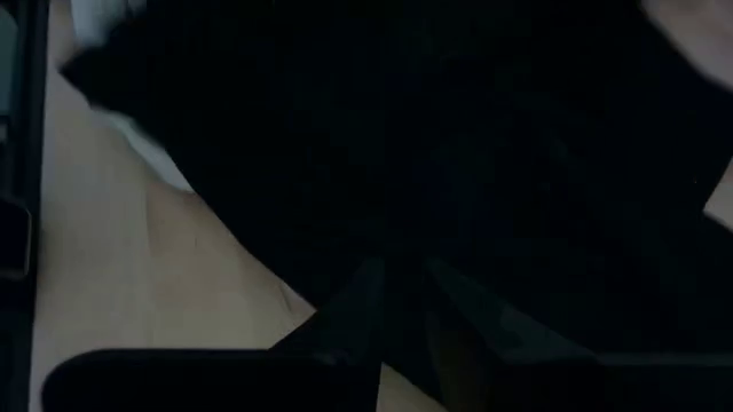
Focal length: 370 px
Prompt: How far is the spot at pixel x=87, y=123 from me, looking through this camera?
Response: Close to 9.6 in.

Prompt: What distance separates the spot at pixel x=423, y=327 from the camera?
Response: Around 7.6 in.

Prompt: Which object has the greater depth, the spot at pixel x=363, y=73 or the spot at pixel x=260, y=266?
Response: That would be the spot at pixel x=363, y=73.

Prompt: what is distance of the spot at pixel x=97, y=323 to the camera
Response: 7.4 in from the camera.

